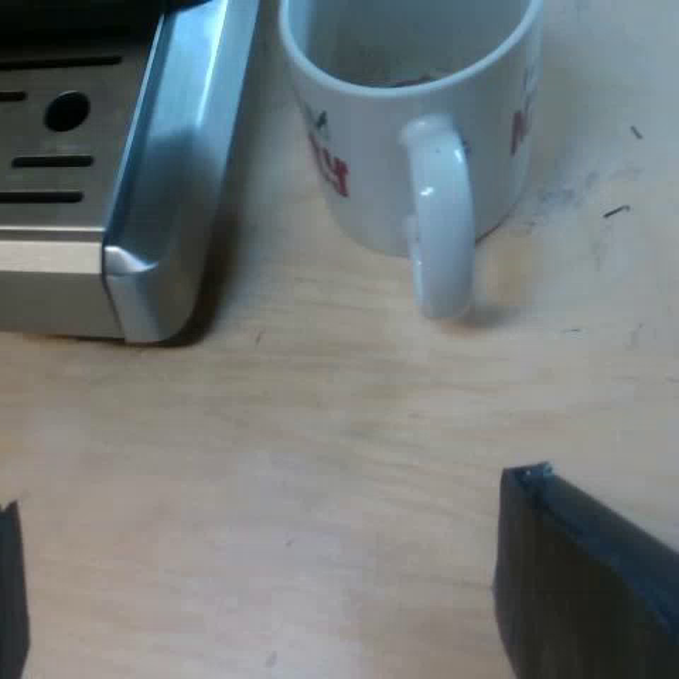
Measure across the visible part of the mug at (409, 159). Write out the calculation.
Physical size ≈ 7.8 cm
Opposite edges: (314, 159), (528, 159)
Size in the image = 528 - 314 = 214 px
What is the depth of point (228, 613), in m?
0.299
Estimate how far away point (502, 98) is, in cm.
27.0
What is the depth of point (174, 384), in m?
0.343
